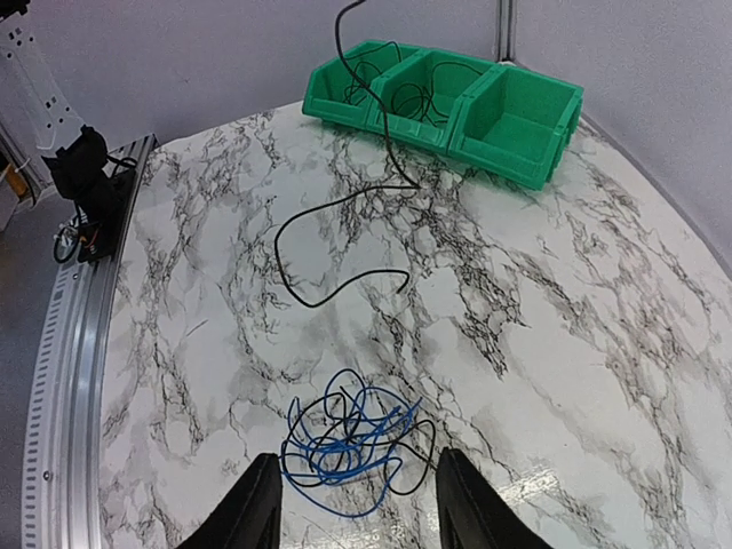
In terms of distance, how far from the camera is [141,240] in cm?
47.8

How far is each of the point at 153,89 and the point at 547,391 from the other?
760mm

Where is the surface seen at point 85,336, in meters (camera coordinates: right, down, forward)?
(-0.328, 0.079, 0.395)

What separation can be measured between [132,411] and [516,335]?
36.8 centimetres

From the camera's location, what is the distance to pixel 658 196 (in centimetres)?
40.0

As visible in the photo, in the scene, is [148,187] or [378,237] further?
[148,187]

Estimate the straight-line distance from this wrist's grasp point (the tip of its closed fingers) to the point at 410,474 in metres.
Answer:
0.205

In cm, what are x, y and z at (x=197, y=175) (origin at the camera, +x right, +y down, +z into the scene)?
(-23.9, -14.4, 54.8)

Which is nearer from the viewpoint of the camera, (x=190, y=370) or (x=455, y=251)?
(x=190, y=370)

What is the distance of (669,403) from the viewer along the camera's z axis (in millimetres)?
256

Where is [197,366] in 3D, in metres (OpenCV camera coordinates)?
(-0.152, 0.091, 0.350)

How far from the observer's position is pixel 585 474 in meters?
0.242

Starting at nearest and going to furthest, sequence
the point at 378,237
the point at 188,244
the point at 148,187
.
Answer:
the point at 378,237
the point at 188,244
the point at 148,187

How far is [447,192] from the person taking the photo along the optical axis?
17.54 inches

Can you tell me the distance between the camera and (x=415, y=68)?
1.691ft

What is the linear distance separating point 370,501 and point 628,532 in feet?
0.679

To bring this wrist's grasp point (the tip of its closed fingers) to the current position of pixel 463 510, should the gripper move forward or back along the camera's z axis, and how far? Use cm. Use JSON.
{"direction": "back", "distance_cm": 2.0}

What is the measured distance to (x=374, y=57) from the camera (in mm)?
591

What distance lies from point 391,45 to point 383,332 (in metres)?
0.473

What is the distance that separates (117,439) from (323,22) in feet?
2.276

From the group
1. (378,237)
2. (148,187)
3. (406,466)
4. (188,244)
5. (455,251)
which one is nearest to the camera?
(406,466)

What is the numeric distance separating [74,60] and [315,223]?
569mm

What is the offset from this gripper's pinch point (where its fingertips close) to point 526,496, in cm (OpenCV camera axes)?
(12.6, 11.6, 14.9)

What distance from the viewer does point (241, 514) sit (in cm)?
6.6

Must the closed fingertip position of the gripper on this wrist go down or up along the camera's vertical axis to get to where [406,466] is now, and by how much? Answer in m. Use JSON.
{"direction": "down", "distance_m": 0.096}

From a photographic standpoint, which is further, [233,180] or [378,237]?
[233,180]

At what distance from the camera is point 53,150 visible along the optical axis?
0.385 metres
